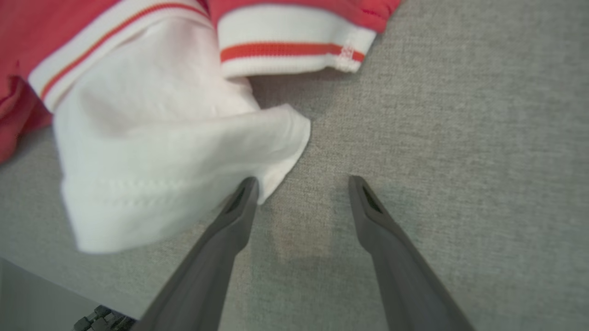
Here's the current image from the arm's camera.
How far off is point column 397, row 314 from point column 117, row 59 in centimeters? Leave out the unit.
Answer: 11.4
Seen from the camera, which is farther off, point column 117, row 59 or point column 41, row 228?
Answer: point column 41, row 228
Estimate how far from the lens point column 270, row 103 is. (Unit: centimeters) Leave out the unit.
Answer: 10.8
From where this photo was taken, how far away is point column 89, row 262 in centimeters? Leave out the unit.
Answer: 14.5
Please estimate how far point column 270, row 103 lies from point column 479, row 163. (Unit: centimeters) Leave out the unit.
Answer: 9.2
Find the distance between point column 422, row 190 and point column 41, row 228. (Unit: centimeters) Leave out the unit.
Answer: 24.5
